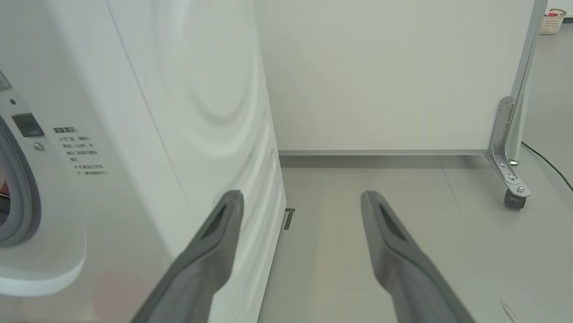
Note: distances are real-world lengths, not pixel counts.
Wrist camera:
Input: What is the direct line distance between the spot at (223, 147) and the spot at (94, 276)? A rough figure will do.
Output: 24cm
Input: Which of the spot at (356, 10) and the spot at (94, 276) is at the front, depth-wise?
Output: the spot at (94, 276)
Input: Identify the one closer to the camera: the spot at (557, 66) or the spot at (223, 147).
Output: the spot at (223, 147)
Input: Tell me the distance from the viewpoint to the spot at (148, 255). A rough figure will do.
Output: 32cm
Input: Less than 70cm from the camera: is that where the spot at (217, 78) is? Answer yes or no.
Output: yes
Input: the depth at the spot at (164, 194)? A rough figure will do.
Output: 30cm
Input: Report the point-to-point distance between the spot at (164, 194) and the spot at (148, 255). A rough figure will do.
Output: 7cm
